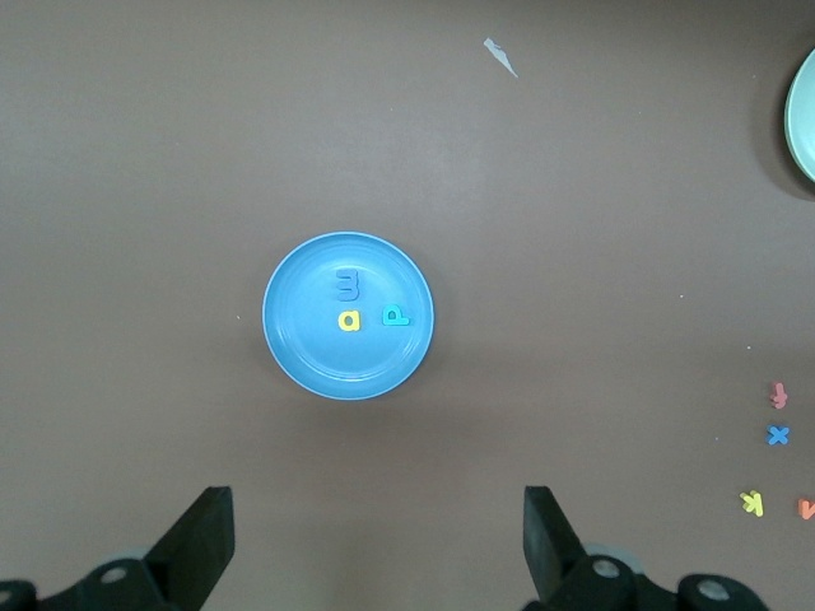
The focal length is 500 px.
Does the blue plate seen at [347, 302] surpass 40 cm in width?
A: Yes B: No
B: No
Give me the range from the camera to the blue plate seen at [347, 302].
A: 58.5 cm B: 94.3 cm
A: 58.5 cm
